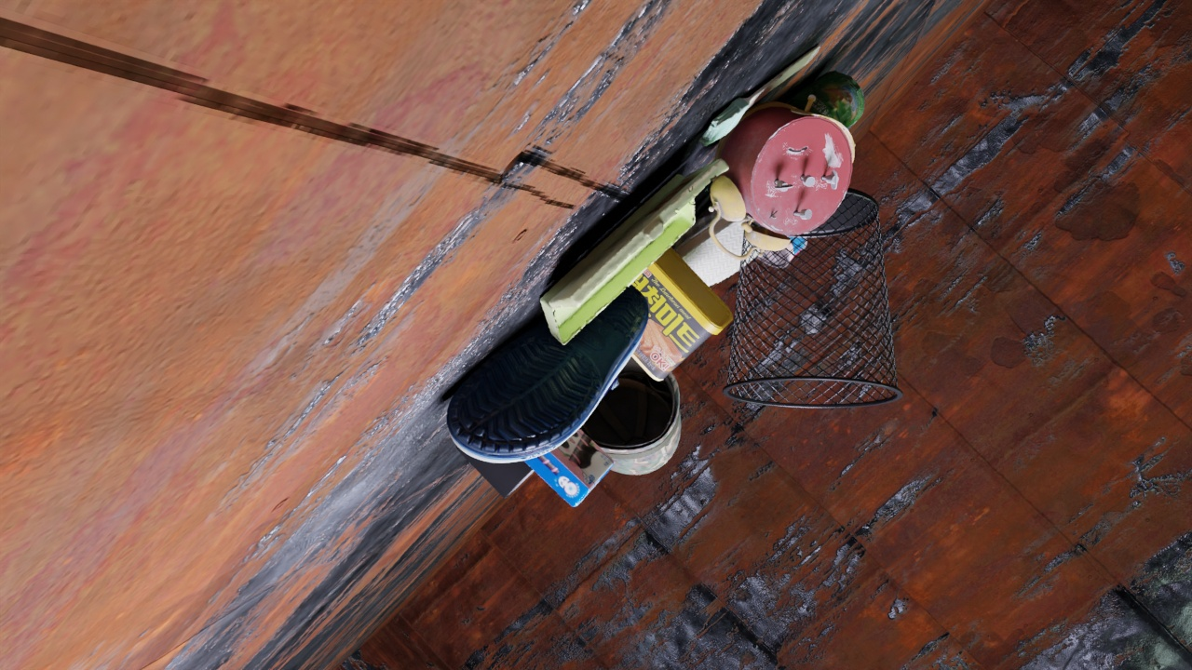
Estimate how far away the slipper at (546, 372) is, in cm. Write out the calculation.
Edges: (461, 451), (647, 301)
Real size across the view ≈ 23.1 cm
Size in the image = √((647 - 461)² + (451 - 301)²) = 239 px
Focal length ≈ 850 px
Distance = focal length · real size / size in the image = 850 · 23.1 / 239 = 82.2 cm
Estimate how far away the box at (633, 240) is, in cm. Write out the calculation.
Edges: (548, 325), (725, 162)
Real size across the view ≈ 21.5 cm
Size in the image = √((725 - 548)² + (325 - 162)²) = 241 px
Distance = focal length · real size / size in the image = 850 · 21.5 / 241 = 75.8 cm
